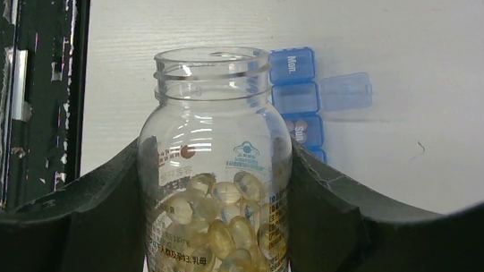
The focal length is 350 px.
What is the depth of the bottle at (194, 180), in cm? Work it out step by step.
True size ≈ 4.6 cm
Endpoints: (140, 180), (288, 180)
Apparent size = 288 − 140 = 148 px
Depth = focal length × true size / apparent size = 350 × 4.6 / 148 = 10.9 cm
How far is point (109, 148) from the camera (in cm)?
32.5
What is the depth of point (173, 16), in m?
0.33
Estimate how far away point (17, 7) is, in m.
0.35
